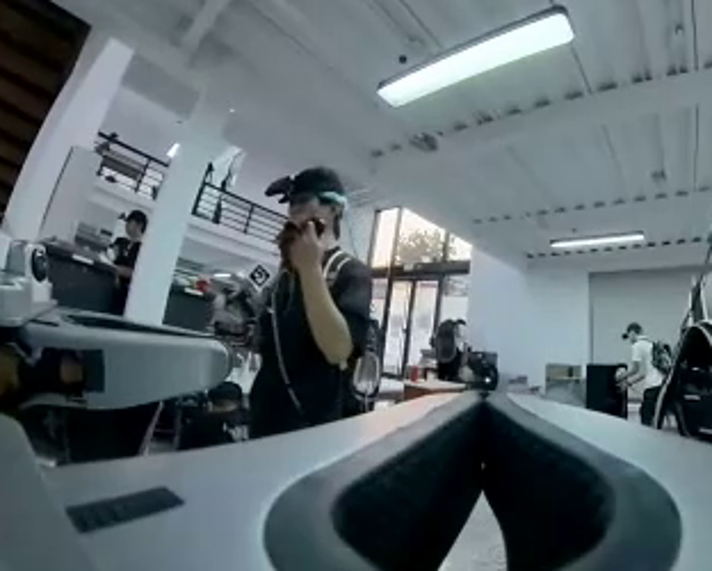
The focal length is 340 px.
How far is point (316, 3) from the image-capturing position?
5.635 ft

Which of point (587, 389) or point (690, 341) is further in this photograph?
point (587, 389)

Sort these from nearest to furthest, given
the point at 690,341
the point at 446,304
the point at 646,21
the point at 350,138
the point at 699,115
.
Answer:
the point at 690,341 < the point at 646,21 < the point at 699,115 < the point at 350,138 < the point at 446,304

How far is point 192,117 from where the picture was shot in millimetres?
2268

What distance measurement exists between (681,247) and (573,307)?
1690 mm

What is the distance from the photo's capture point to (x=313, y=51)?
211.6 centimetres

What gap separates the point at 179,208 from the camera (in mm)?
2234

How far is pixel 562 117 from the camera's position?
1.858 meters

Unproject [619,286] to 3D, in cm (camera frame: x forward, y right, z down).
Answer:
(368.5, 342.0, 13.2)

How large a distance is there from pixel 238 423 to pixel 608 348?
14.398 feet

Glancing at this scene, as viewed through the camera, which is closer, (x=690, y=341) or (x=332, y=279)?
(x=690, y=341)

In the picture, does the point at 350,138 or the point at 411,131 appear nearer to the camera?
the point at 411,131

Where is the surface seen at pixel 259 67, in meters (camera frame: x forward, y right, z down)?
(2.404, -0.829, -1.568)

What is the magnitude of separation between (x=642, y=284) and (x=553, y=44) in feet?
12.520

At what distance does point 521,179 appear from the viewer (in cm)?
306.6

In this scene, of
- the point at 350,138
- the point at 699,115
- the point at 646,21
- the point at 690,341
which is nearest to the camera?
the point at 690,341

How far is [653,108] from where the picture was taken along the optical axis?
1.377m

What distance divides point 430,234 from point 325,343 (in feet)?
13.830

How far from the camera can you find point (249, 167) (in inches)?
335.67

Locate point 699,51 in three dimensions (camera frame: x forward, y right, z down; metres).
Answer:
(1.008, 1.857, -1.339)

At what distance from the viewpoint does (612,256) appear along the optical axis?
3.692 meters

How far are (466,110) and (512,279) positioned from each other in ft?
10.662

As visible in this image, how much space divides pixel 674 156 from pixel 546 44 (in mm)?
2008
